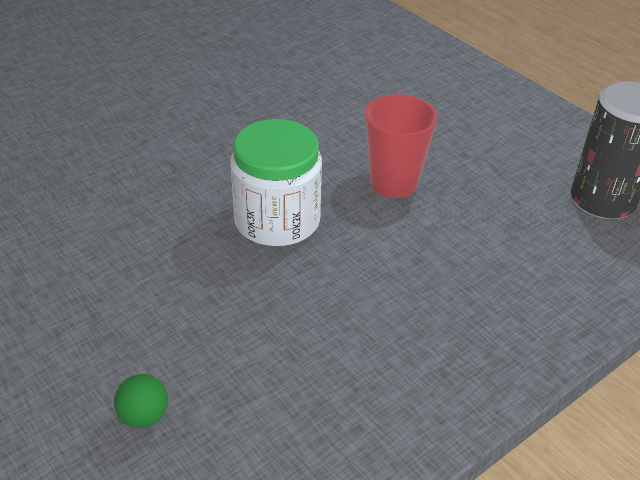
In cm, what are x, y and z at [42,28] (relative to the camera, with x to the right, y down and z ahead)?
(-36.3, -27.7, 105.3)

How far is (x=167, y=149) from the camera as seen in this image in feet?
2.847

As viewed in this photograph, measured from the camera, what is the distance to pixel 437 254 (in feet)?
2.484

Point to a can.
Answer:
(611, 155)

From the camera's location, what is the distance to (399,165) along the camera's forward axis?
0.781 m

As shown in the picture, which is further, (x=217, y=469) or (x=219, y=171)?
(x=219, y=171)

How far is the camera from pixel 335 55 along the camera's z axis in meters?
1.019

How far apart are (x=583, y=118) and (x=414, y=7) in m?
1.948

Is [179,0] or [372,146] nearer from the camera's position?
[372,146]

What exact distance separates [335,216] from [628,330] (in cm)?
28.8

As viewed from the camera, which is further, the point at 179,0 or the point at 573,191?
the point at 179,0

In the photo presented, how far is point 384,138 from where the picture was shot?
760mm

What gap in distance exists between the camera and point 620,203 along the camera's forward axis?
78.0 cm

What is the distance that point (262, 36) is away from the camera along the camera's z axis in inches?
41.36

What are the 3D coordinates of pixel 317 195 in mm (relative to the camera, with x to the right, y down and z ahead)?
(-2, -41, 743)

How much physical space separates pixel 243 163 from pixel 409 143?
163 millimetres

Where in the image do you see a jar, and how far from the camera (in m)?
(276, 182), 0.706 m

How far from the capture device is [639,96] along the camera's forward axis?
740mm

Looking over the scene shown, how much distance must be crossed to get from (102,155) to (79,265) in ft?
0.545
